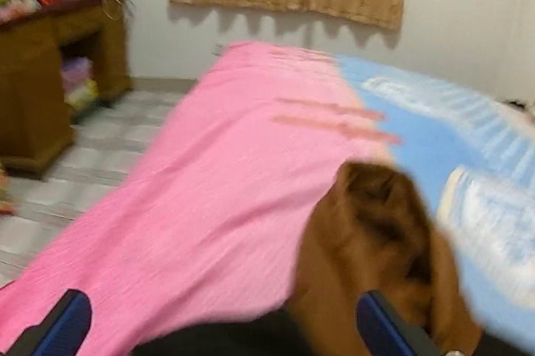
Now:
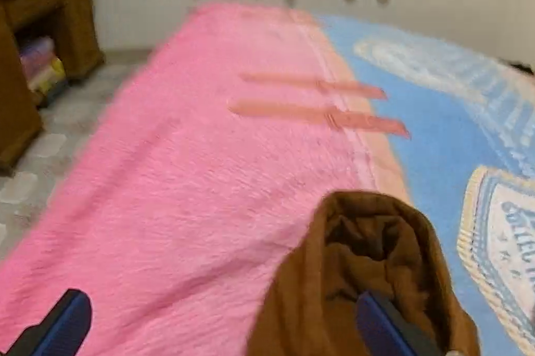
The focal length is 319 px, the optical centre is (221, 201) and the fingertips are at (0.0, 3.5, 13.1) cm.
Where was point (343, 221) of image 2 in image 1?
[358, 176]
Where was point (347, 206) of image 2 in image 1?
[358, 169]
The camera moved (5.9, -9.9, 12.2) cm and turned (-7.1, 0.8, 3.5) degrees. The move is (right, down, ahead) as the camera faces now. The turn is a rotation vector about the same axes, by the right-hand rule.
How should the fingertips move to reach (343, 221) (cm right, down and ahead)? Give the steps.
Match in image 1: (358, 176)
Lens distortion: small
Corrected for the turn = (358, 176) rotated by (7.1, -0.8, -3.5) degrees = (352, 128)
Shift in y = 128 - 221 = -93 px
Pixels from centre = 128 - 201 = -73 px
Depth = (focal length * move down - pixels from centre * move ahead) / shift = (319 * (-9.9) - (-73) * 12.2) / (-93) = (-3158.1 - (-890.6)) / (-93) = -2267.5 / (-93) = 24.4 cm
Right of the camera ≈ 9.9 cm
Down from the camera ≈ 1.6 cm
From the fingertips = (right, down, depth) - fingertips = (9.9, 1.6, 24.4) - (0.0, 3.5, 13.1) = (9.9, -1.9, 11.3) cm
If I closed now, would that point be between the fingertips? no
